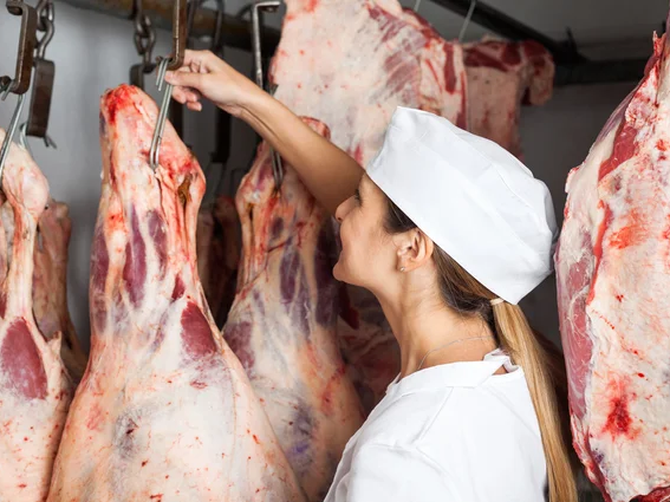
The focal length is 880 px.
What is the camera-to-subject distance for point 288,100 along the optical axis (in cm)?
209

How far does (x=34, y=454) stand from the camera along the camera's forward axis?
1.52 metres

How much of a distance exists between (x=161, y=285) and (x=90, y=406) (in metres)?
0.24

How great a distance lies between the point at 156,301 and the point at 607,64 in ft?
5.26

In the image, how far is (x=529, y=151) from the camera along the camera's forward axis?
9.68 feet

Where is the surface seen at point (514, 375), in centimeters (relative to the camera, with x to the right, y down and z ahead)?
(30, 21, 148)

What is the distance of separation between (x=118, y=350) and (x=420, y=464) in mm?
587

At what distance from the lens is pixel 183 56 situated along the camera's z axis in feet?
5.18

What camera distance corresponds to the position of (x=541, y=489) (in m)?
1.48

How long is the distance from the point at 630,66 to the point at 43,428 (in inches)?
72.9

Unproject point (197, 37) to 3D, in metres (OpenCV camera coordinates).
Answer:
(-0.34, -0.53, 2.17)

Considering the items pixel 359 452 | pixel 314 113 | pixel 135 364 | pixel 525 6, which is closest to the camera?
pixel 359 452

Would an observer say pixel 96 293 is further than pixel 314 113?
No

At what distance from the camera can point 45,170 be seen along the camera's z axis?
2.04 metres

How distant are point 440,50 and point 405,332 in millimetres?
936

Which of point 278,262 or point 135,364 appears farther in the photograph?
point 278,262

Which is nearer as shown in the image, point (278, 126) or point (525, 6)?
point (278, 126)

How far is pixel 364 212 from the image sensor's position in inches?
62.0

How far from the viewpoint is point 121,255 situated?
61.1 inches

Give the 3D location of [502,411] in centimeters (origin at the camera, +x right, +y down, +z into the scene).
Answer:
(27, 26, 142)

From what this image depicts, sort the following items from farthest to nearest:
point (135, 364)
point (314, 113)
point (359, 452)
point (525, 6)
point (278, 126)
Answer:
point (525, 6) → point (314, 113) → point (278, 126) → point (135, 364) → point (359, 452)

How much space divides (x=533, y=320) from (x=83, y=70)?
162 cm

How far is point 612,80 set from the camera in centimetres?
254
